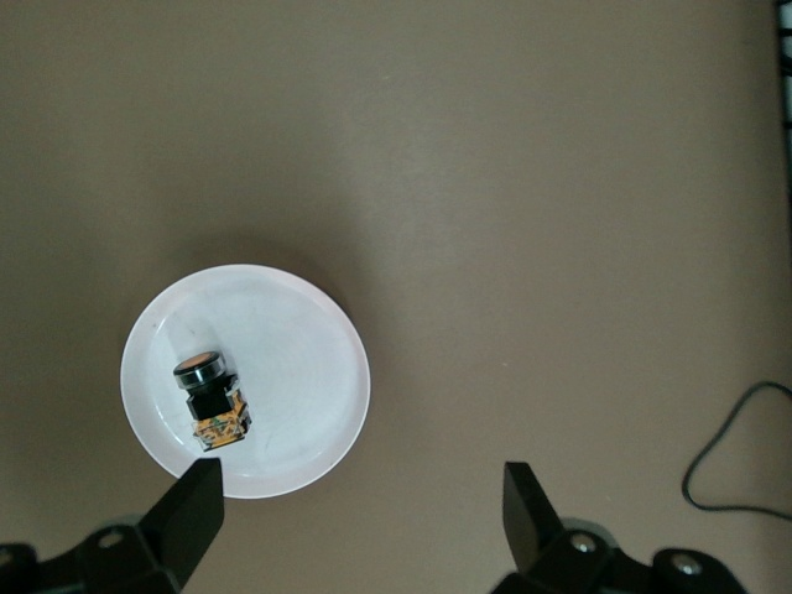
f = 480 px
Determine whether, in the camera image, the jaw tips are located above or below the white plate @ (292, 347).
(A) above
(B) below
(B) below

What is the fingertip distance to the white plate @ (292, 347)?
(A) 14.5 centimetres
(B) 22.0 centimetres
(B) 22.0 centimetres

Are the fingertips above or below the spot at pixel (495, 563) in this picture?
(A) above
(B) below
(A) above

